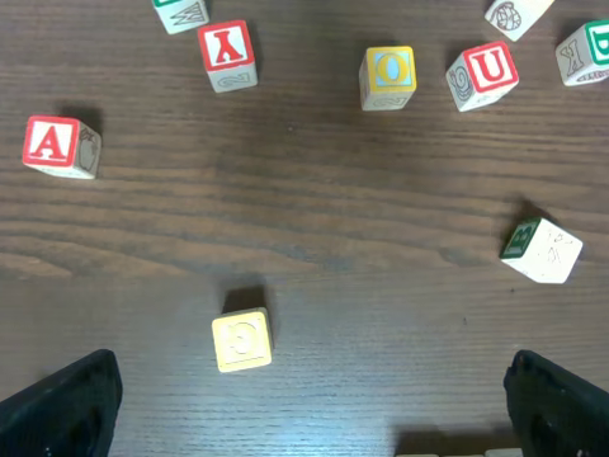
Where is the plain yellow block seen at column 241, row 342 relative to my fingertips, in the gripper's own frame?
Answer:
It's 0.039 m left, 0.089 m down and 0.112 m forward.
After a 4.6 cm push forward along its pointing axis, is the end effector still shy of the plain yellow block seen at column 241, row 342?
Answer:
Yes.
